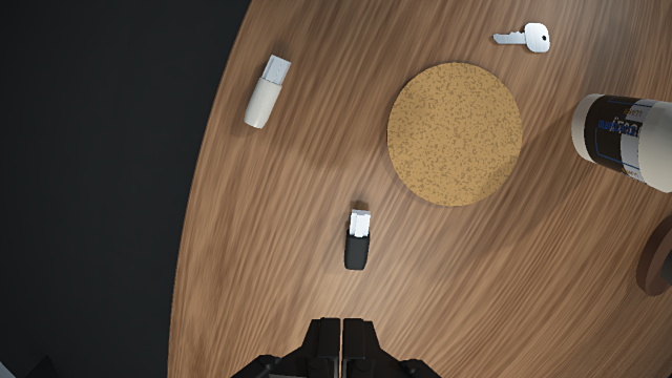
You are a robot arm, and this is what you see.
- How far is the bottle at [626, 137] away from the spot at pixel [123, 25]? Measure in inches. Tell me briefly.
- That's roughly 45.7 inches.
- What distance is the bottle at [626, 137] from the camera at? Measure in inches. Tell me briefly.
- It's 4.7 inches away.
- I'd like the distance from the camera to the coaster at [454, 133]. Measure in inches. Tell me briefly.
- It's about 7.1 inches away.
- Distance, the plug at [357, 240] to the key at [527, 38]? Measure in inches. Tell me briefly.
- They're about 6.9 inches apart.
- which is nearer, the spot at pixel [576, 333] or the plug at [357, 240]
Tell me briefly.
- Looks like the plug at [357, 240].
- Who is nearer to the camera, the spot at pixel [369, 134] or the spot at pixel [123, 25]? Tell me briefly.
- Closer: the spot at pixel [369, 134]
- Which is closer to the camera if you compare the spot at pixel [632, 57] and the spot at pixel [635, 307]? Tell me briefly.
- That would be the spot at pixel [632, 57].
